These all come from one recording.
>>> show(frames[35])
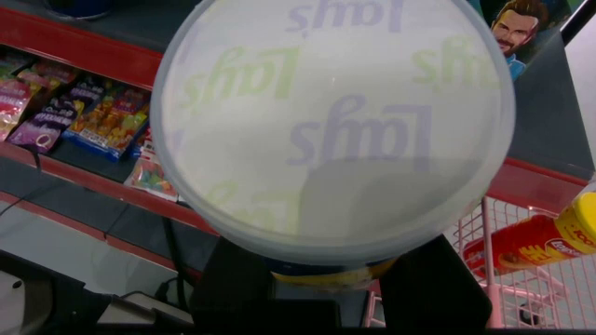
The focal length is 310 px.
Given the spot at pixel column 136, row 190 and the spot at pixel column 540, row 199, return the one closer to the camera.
the spot at pixel column 540, row 199

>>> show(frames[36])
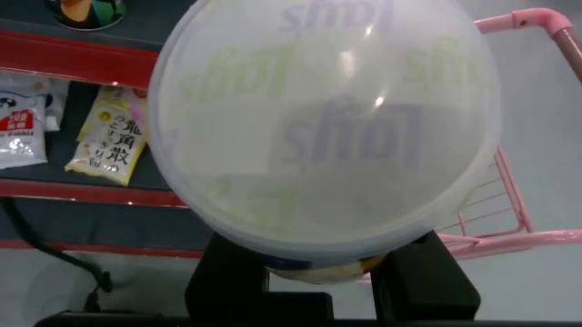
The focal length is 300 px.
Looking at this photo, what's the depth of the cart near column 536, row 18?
550 mm

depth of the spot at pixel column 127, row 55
295 mm

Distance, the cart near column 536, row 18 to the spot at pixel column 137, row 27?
677 mm

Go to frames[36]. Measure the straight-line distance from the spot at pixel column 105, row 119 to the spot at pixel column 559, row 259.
1944 mm

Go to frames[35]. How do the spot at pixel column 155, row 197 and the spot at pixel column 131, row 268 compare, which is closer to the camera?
the spot at pixel column 155, row 197

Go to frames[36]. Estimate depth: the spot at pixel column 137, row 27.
297 mm

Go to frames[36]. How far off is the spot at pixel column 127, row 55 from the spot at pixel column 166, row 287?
955 mm

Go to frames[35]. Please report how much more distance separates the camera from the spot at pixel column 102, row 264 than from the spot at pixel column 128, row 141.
363 mm

